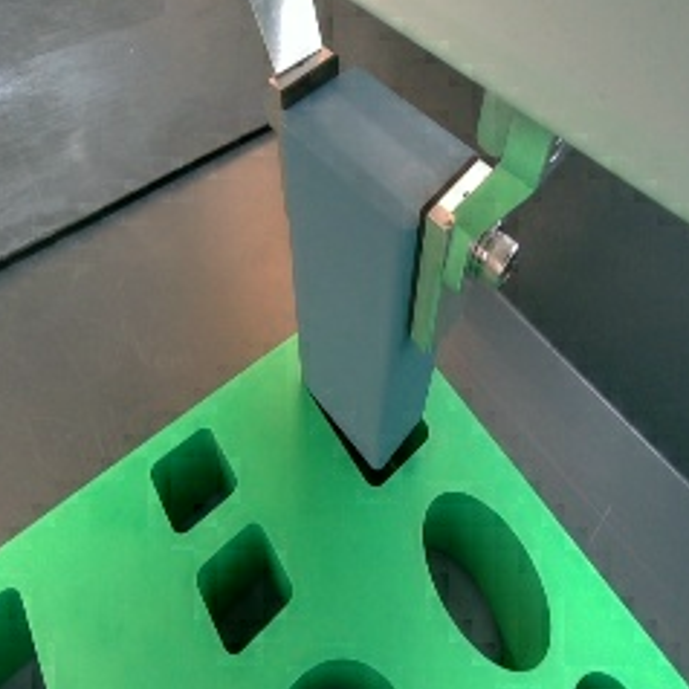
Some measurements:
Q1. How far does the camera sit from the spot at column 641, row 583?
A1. 8.9 inches

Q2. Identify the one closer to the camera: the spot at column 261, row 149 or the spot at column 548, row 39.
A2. The spot at column 548, row 39

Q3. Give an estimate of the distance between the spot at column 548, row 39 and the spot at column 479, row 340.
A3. 9.1 inches

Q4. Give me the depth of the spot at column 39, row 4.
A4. 11.5 inches

